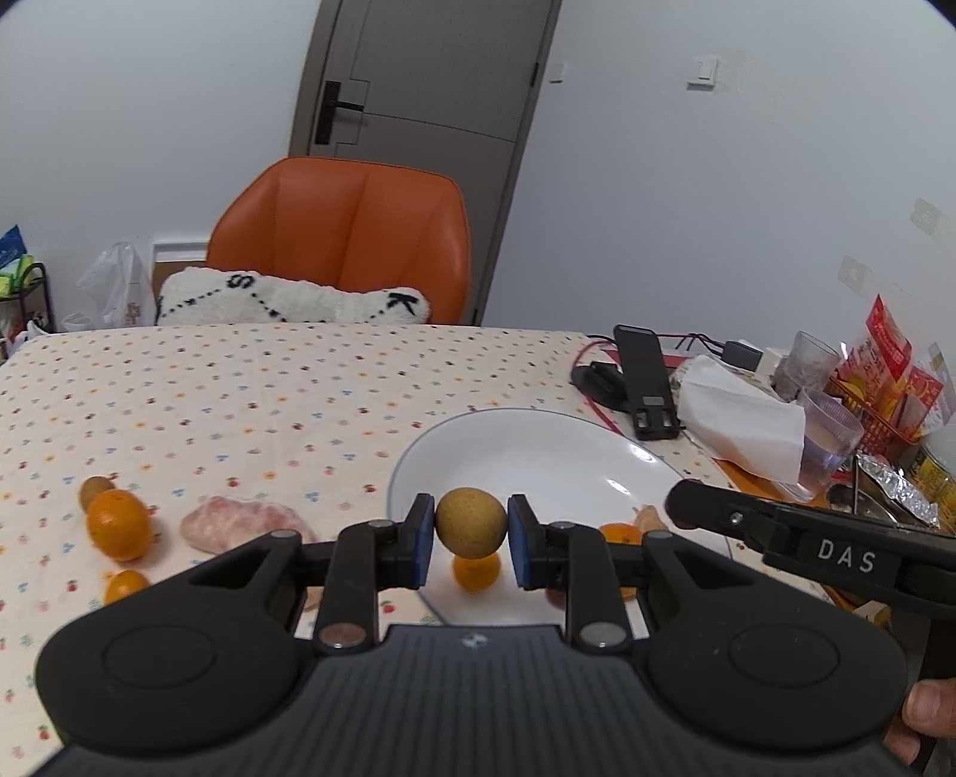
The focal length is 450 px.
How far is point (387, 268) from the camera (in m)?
0.732
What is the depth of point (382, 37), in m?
1.142
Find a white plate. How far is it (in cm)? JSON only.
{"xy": [575, 470], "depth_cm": 30.7}
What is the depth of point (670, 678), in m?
0.047
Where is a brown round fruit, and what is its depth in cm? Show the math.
Pixel: (469, 516)
Edge pixels: (470, 488), (470, 559)
Size in the image = 559 - 488 = 71 px
Real size ≈ 2.5 cm
Distance from the camera = focal length * real size / size in the image = 450 * 2.5 / 71 = 15.8 cm
